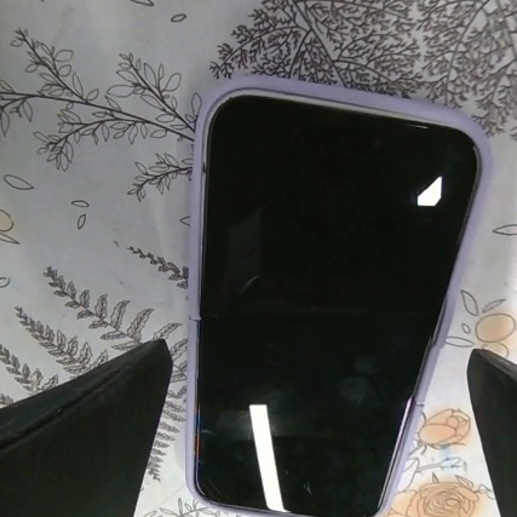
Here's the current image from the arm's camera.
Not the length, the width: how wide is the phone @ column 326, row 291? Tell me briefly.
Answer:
The span of the phone @ column 326, row 291 from edge to edge is 2.7 inches.
